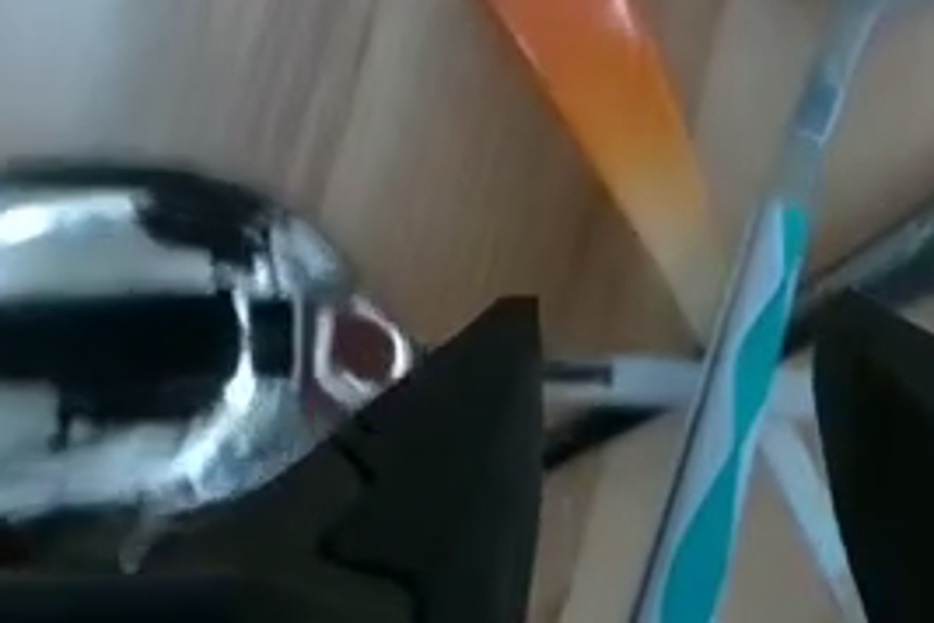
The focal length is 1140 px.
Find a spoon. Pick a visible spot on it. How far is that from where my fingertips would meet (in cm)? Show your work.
Where the fingertips would meet: at (683, 349), depth: about 11.0 cm
Spoon: at (33, 337), depth: about 11.7 cm
Ahead = object depth - fingertip depth = 11.7 - 11.0 = 0.7 cm
Right of the fingertips: about -6.7 cm
Down from the fingertips: about 0.0 cm
Straight-line distance = sqrt(ahead^2 + right^2 + down^2) = sqrt(0.7^2 + (-6.7)^2 + 0.0^2) = 6.7 cm
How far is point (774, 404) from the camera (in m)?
0.143
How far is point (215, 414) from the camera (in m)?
0.121
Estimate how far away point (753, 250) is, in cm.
14.0
